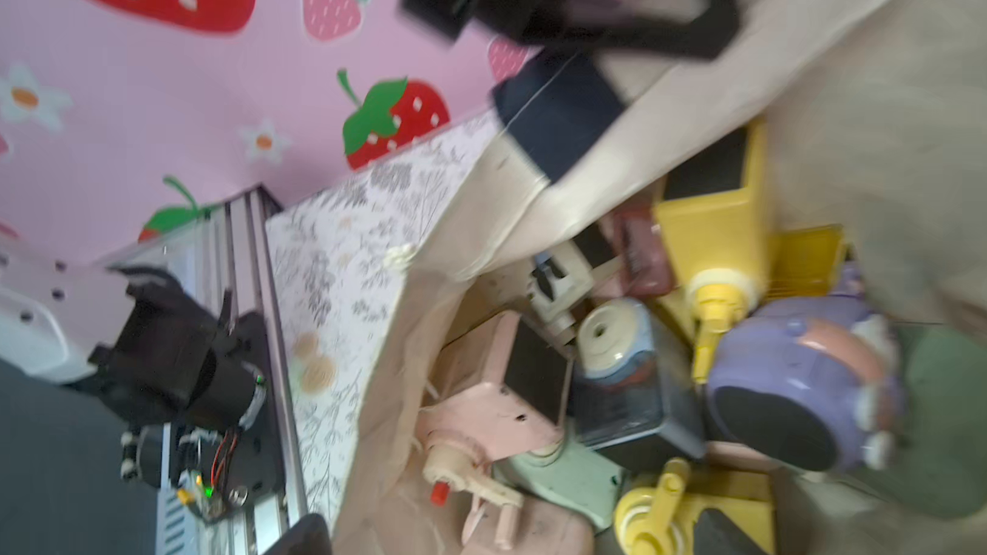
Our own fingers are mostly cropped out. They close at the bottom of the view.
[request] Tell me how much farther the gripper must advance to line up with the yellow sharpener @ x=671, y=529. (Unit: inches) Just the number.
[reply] 3.4
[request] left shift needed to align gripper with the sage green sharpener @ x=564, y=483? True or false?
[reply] false
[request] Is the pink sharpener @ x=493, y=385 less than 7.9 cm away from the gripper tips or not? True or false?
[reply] false
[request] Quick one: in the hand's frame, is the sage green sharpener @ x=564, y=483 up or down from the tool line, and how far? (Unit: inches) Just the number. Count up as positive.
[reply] -4.6
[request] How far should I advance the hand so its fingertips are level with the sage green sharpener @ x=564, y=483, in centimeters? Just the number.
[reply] 11.9
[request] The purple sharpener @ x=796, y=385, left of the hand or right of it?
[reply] right
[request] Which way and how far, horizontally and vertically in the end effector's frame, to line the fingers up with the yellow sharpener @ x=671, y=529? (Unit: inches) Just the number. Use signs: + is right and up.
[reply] (3.5, -4.5)
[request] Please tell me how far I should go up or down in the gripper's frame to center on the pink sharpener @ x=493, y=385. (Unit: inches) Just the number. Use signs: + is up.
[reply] -1.3
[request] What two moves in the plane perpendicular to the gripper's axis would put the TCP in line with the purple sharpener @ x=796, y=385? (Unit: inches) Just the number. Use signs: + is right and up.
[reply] (4.9, -0.8)
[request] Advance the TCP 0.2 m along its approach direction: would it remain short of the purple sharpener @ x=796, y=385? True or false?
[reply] false
